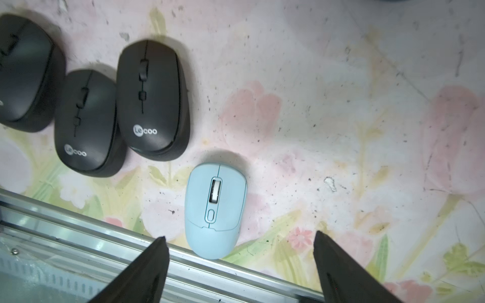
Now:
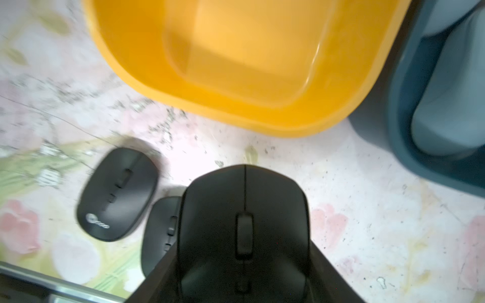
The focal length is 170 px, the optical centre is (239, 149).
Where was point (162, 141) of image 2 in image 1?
[59, 11]
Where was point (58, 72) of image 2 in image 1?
out of view
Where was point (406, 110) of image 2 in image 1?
out of view
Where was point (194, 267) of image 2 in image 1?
moved
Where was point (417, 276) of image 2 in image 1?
[373, 174]
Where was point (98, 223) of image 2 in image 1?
out of view
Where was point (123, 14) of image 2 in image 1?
out of view
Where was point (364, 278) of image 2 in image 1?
[309, 179]
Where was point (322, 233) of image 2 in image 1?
[253, 122]
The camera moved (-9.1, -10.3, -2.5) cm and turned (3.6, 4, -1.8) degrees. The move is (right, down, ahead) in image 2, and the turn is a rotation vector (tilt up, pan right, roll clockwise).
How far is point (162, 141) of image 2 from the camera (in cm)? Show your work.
In image 1: (59, 11)
Lens distortion: small, but non-square pixels can throw off triangulation
Depth by eye ≈ 17.2 cm
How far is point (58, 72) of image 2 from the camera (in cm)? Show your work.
In image 1: out of view, so can't triangulate
Depth by eye ≈ 15.9 cm
